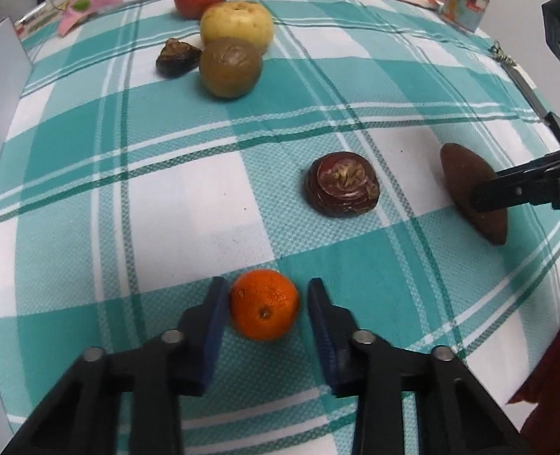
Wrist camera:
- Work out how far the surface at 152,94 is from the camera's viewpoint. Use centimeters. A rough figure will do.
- 19 centimeters
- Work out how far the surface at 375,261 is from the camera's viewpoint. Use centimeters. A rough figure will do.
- 15 centimeters
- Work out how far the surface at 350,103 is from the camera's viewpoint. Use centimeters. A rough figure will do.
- 20 centimeters
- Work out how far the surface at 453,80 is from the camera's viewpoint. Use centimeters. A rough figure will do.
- 25 centimeters
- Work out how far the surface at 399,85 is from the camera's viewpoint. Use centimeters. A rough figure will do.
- 22 centimeters
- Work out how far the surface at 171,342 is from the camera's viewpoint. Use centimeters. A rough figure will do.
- 7 centimeters
